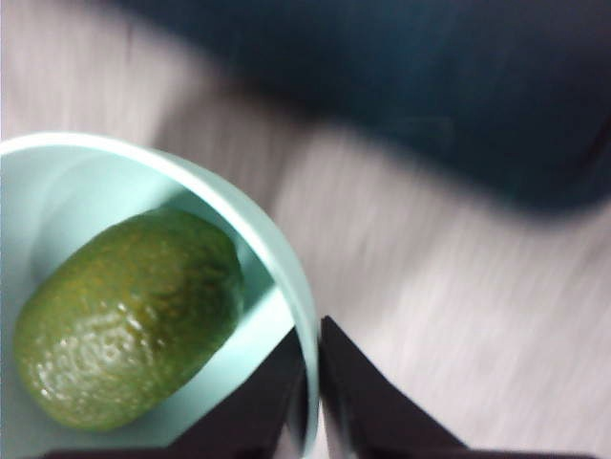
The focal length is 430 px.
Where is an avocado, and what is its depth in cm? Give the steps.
Position in the image: (124, 316)
Edge pixels: (78, 250), (184, 384)
Apparent size = √((184 - 78)² + (384 - 250)²) = 171 px
Real size ≈ 4.8 cm
Distance = focal length × real size / apparent size = 430 × 4.8 / 171 = 12.1 cm
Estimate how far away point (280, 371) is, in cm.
9.0
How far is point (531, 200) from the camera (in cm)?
15.1
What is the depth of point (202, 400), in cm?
14.8
